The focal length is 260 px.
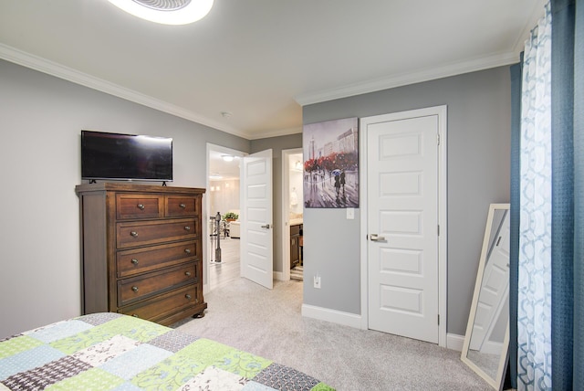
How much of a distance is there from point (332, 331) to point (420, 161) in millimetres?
1916

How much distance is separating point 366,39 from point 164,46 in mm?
1547

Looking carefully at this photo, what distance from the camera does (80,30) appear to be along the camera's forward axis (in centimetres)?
181

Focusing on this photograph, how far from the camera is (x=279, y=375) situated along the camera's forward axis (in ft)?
2.85

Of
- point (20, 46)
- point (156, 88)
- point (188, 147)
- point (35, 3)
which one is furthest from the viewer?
point (188, 147)

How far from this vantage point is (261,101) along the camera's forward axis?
3.14m

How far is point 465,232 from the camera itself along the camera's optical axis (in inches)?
91.0

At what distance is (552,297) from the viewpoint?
1297 mm

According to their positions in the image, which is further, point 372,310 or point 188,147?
point 188,147

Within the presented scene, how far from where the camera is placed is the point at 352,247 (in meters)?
2.78

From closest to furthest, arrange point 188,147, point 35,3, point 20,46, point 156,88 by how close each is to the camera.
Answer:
point 35,3
point 20,46
point 156,88
point 188,147

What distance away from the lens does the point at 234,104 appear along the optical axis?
3.23 meters

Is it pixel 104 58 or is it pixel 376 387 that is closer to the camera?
pixel 376 387

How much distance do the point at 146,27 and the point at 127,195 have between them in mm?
1346

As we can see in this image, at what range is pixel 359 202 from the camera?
8.94ft

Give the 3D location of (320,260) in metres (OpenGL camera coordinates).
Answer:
(0.33, -0.75, -2.96)

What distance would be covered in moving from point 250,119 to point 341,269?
246 centimetres

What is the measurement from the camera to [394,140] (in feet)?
8.45

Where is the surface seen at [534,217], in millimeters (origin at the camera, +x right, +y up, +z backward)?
(1410, -130, -1500)

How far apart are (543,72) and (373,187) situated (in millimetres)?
1474

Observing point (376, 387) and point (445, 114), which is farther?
point (445, 114)

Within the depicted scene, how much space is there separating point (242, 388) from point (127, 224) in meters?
2.02

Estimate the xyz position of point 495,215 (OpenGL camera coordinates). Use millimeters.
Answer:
(1708, -164, -2158)
